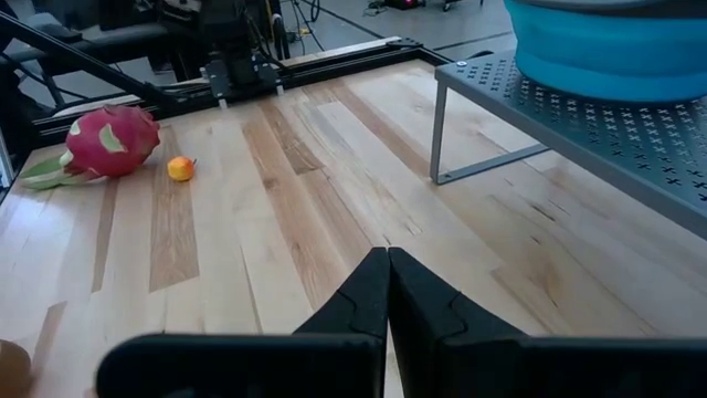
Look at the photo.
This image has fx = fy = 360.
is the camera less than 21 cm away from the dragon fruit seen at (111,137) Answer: No.
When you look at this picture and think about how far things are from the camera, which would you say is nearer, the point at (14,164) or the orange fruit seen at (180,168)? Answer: The orange fruit seen at (180,168).
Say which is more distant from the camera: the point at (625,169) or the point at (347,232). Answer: The point at (347,232).
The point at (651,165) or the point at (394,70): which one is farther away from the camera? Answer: The point at (394,70).
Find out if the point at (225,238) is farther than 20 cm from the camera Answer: Yes.
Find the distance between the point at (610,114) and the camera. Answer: ~25.1 cm.
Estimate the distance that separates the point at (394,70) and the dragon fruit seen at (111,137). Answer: ~52.5 cm.
